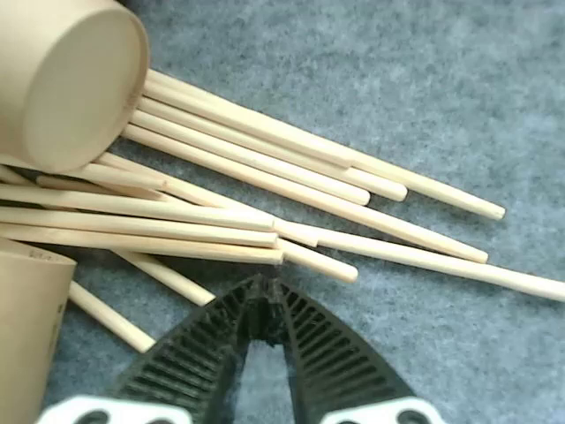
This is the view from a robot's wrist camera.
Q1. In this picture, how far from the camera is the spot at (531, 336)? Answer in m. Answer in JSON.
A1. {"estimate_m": 0.128}

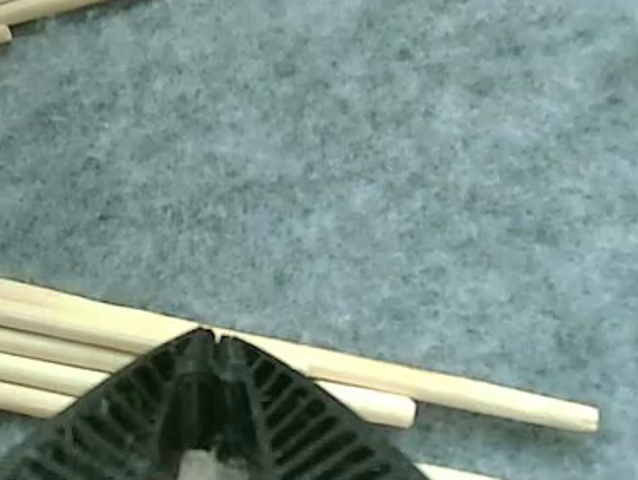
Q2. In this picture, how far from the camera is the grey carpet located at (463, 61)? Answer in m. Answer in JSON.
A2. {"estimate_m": 0.169}

